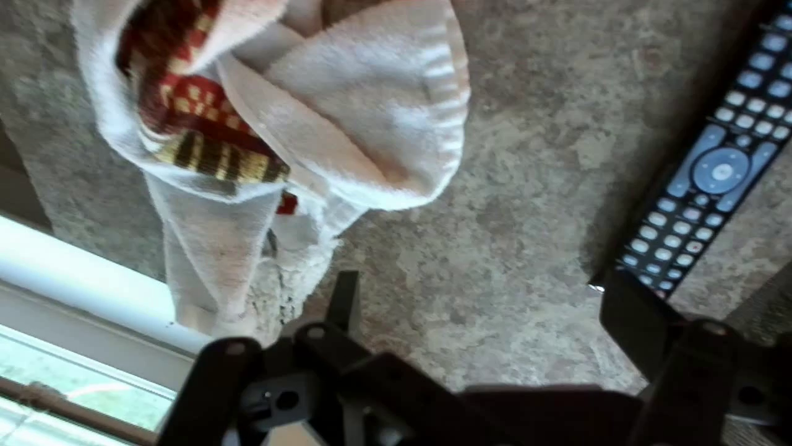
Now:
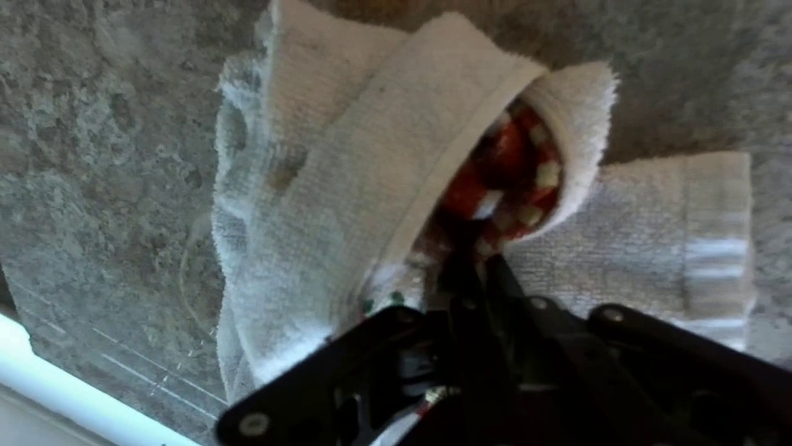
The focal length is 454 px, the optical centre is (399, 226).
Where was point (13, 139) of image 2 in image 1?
[25, 44]
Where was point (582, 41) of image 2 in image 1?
out of view
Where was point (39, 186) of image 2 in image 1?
[51, 84]
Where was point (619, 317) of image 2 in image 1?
on the gripper
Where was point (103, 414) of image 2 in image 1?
[115, 300]
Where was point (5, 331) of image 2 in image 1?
[19, 235]
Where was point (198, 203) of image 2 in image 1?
hidden
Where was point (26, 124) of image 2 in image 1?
[36, 31]
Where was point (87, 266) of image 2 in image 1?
[97, 152]
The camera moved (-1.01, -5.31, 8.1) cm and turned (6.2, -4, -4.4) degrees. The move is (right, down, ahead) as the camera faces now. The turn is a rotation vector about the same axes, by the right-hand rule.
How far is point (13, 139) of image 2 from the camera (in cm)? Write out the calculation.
Same point in image 1: (25, 44)
Lens distortion: small
Corrected for the turn = (25, 44) rotated by (-6.2, 4, 4.4) degrees = (100, 82)
Shift in x = 100 - 13 = 87 px
Pixels from centre = 100 - 399 = -299 px
Depth = (focal length × move right - pixels from centre × move ahead) / shift = (454 × (-1.01) - (-299) × 8.1) / 87 = (-458.54 - (-2421.9)) / 87 = 1963.36 / 87 = 22.6 cm
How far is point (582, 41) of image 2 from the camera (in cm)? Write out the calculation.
Same point in image 1: out of view, so can't triangulate
Depth ≈ 15.2 cm
